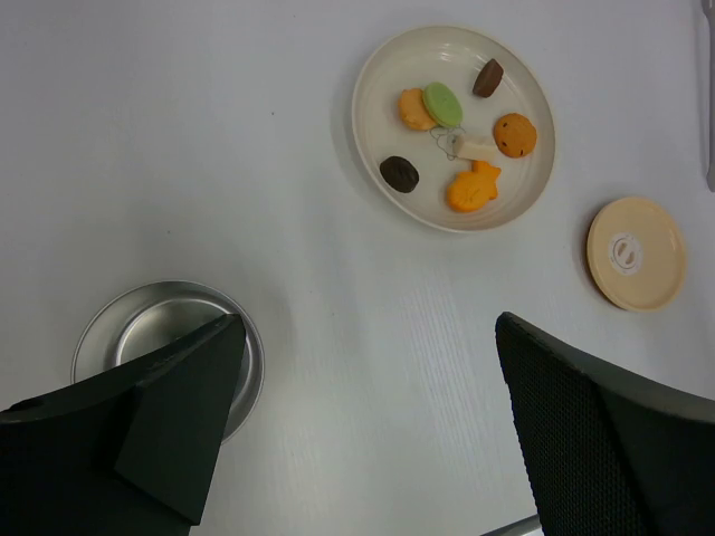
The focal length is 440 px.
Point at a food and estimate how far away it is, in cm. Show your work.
Position in the image: (515, 133)
Endpoints: (505, 115), (525, 155)
Size in the image = √((525 − 505)² + (155 − 115)²) = 45 px
True size ≈ 4.3 cm
Depth = focal length × true size / size in the image = 440 × 4.3 / 45 = 42.0 cm
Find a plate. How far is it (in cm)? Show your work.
Position in the image: (448, 55)
Endpoints: (453, 27), (453, 230)
Size in the image = 230 − 27 = 203 px
True size ≈ 19.3 cm
Depth = focal length × true size / size in the image = 440 × 19.3 / 203 = 41.8 cm
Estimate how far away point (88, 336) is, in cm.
31.9
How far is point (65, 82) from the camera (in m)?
0.341
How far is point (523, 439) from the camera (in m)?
0.125
